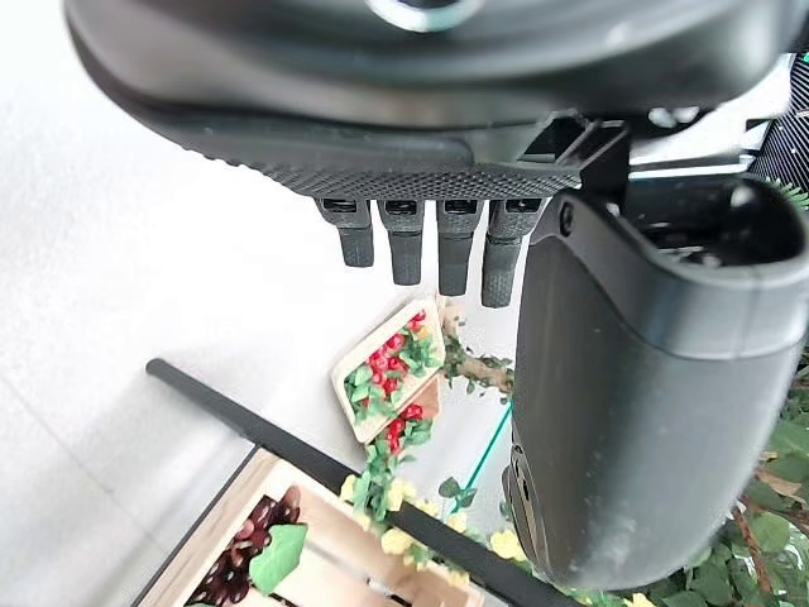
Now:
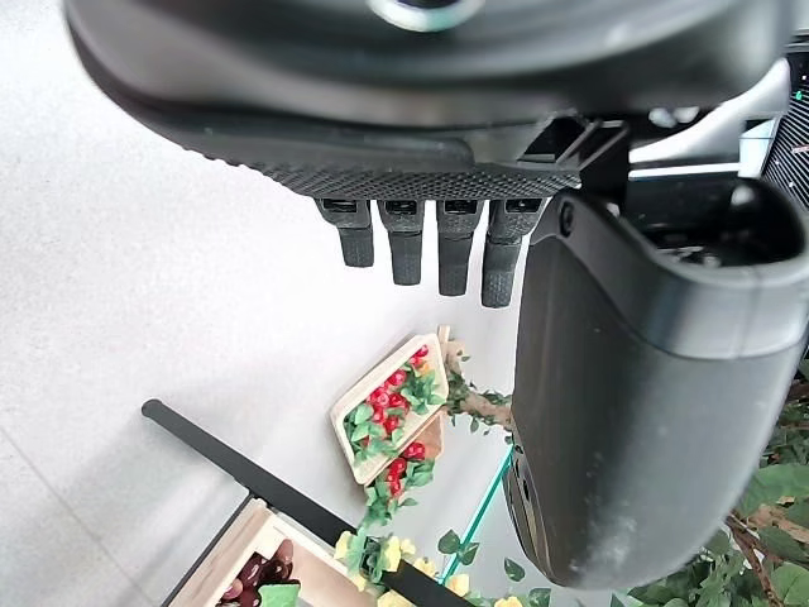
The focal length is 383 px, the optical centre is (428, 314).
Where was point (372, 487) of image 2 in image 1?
[372, 445]
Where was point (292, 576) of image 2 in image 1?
[300, 519]
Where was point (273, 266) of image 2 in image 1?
[270, 227]
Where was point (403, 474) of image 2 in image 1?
[402, 433]
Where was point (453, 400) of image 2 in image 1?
[450, 363]
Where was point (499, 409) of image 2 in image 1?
[495, 372]
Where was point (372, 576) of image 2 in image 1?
[376, 515]
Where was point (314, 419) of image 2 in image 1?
[315, 379]
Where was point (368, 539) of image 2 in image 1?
[372, 482]
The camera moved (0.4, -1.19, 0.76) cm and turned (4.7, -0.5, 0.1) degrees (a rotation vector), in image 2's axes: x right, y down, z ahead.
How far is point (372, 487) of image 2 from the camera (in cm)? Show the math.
In image 1: (372, 445)
Lens distortion: small
With the camera's turn undone = (372, 445) rotated by (-4.7, 0.5, -0.1) degrees = (374, 481)
Parallax in y = 481 − 487 = -6 px, too small to triangulate
Depth ≈ 104.4 cm
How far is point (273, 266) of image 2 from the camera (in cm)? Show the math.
In image 1: (270, 227)
Lens distortion: small
With the camera's turn undone = (270, 227) rotated by (-4.7, 0.5, -0.1) degrees = (276, 260)
Parallax in y = 260 − 266 = -6 px, too small to triangulate
Depth ≈ 73.9 cm
